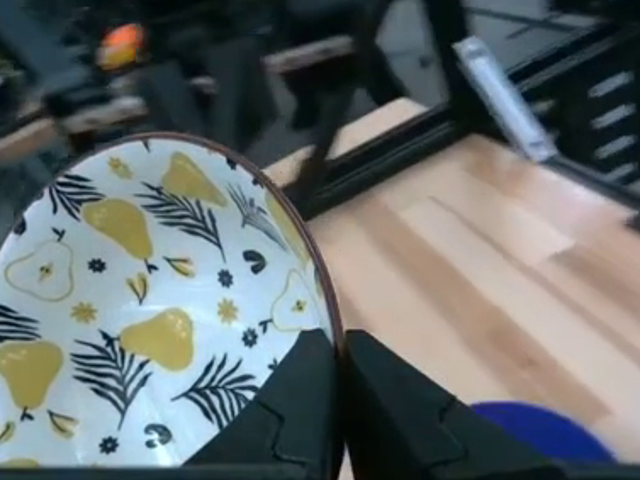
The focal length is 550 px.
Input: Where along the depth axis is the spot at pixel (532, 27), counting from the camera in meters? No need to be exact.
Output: ~3.06 m
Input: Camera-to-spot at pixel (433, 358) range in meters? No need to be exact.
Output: ~0.42 m
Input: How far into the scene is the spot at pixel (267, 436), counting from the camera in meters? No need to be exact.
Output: ~0.06 m
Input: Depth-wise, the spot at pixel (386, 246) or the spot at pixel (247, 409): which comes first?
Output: The spot at pixel (247, 409)
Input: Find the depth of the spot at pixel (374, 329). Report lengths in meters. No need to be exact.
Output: ~0.47 m
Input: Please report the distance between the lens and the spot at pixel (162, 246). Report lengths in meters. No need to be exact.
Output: ~0.15 m
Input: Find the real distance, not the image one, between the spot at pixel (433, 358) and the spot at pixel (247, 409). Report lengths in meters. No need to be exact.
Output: ~0.37 m
